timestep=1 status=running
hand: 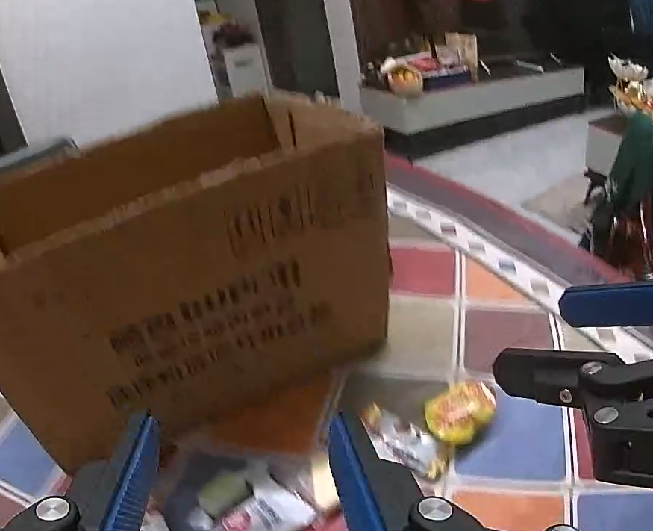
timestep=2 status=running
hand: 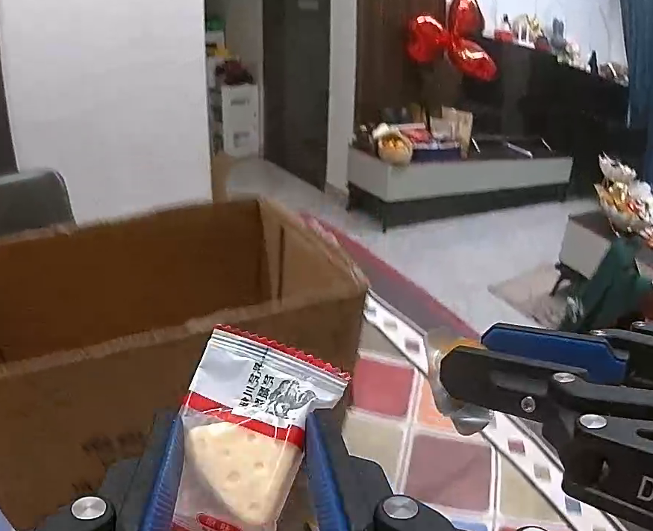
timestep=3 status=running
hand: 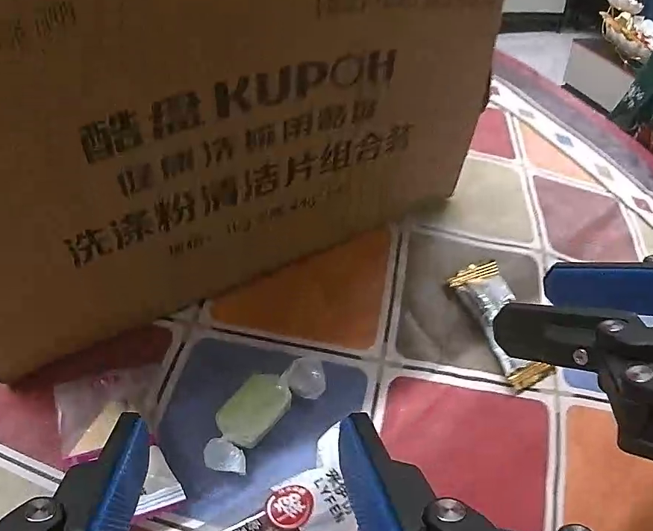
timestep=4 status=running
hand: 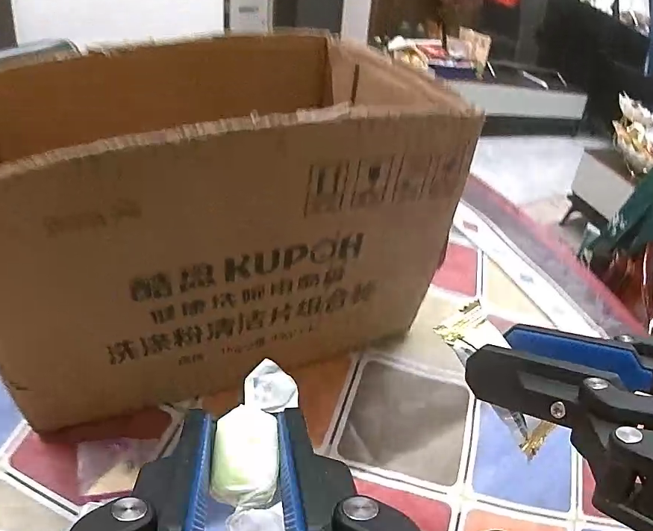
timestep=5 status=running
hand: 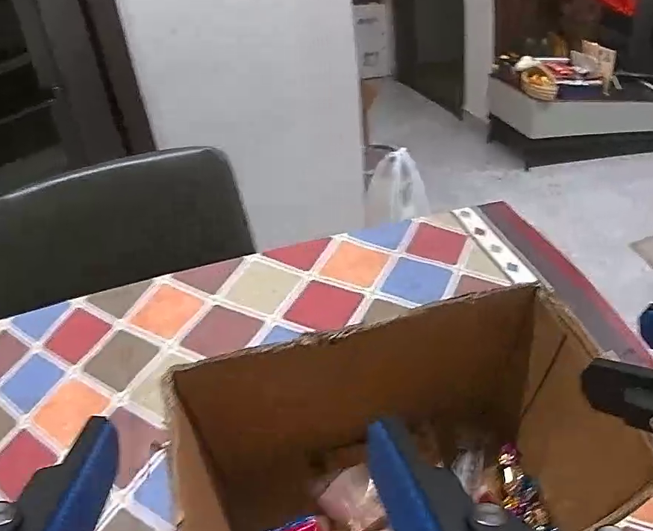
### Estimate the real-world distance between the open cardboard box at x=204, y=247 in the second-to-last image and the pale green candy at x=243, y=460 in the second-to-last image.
8.5 cm

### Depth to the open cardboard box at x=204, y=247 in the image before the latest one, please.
16.6 cm

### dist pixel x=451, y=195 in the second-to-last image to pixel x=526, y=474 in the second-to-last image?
15.6 cm

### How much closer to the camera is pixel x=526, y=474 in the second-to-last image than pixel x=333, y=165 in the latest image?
118.4 cm

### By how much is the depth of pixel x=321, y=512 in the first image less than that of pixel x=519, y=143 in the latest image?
199.2 cm

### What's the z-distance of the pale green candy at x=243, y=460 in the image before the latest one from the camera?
10.8 cm

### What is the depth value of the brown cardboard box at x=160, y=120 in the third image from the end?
11.2 cm

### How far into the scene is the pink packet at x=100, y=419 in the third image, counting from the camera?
13.6 cm

